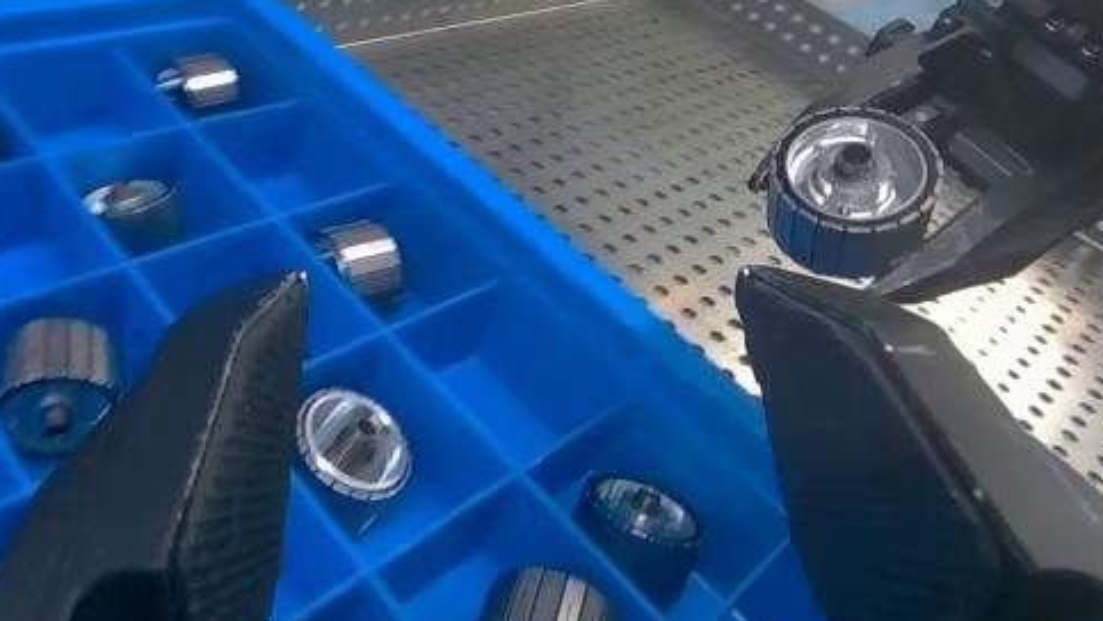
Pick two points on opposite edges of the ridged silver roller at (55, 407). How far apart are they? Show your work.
True span ≈ 3.6 cm
Endpoints: (45, 455), (75, 321)
Span in pixels = √((75 - 45)² + (455 - 321)²) = 137 px
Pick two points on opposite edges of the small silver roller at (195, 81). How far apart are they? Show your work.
True span ≈ 3.1 cm
Endpoints: (159, 88), (238, 75)
Span in pixels = √((238 - 159)² + (88 - 75)²) = 80 px
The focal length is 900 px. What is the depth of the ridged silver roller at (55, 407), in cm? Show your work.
Distance from the camera = focal length × true span / span in pixels = 900 × 3.6 / 137 = 23.6 cm
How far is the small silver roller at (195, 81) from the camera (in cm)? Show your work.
Distance from the camera = focal length × true span / span in pixels = 900 × 3.1 / 80 = 34.9 cm
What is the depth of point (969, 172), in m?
0.227
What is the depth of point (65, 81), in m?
0.330
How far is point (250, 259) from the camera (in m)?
0.292
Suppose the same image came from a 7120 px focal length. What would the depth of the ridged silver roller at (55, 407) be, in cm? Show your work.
Distance from the camera = focal length × true span / span in pixels = 7120 × 3.6 / 137 = 187.1 cm
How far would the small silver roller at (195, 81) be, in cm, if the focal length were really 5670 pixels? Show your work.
Distance from the camera = focal length × true span / span in pixels = 5670 × 3.1 / 80 = 219.7 cm
